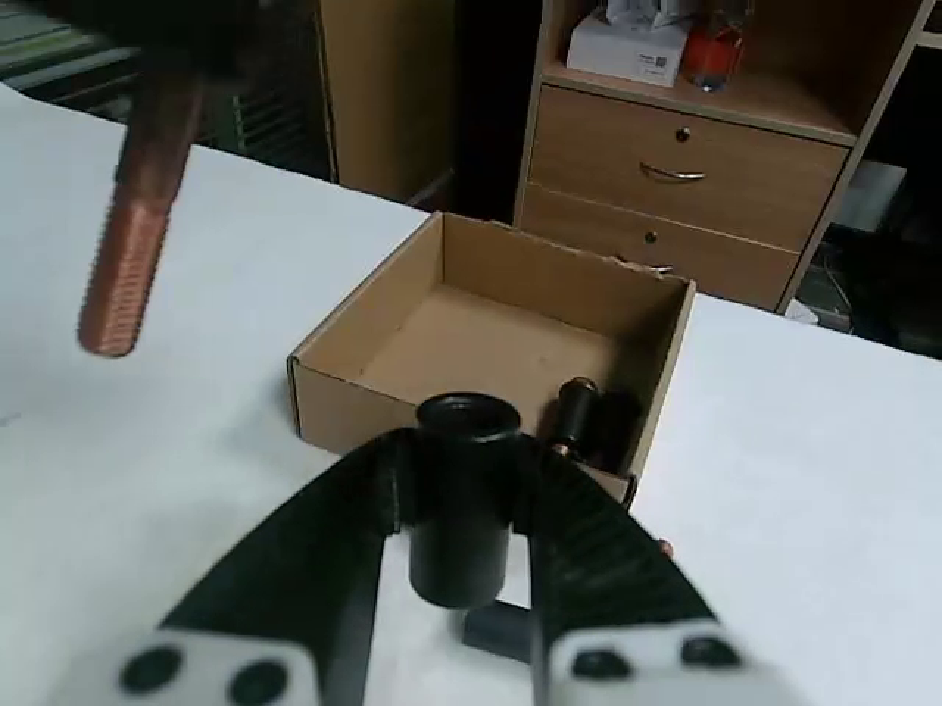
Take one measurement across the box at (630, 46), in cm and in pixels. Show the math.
Actual size ≈ 17.3 cm
Edges: (573, 35), (681, 56)
Size in pixels = √((681 - 573)² + (56 - 35)²) = 110 px
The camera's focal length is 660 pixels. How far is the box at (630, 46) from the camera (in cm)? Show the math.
Depth = focal length × actual size / size in pixels = 660 × 17.3 / 110 = 103.8 cm
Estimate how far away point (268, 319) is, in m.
0.380
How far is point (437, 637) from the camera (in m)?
0.245
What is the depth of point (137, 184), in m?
0.109
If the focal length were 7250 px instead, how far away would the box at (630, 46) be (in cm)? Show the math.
Depth = focal length × actual size / size in pixels = 7250 × 17.3 / 110 = 1140.2 cm
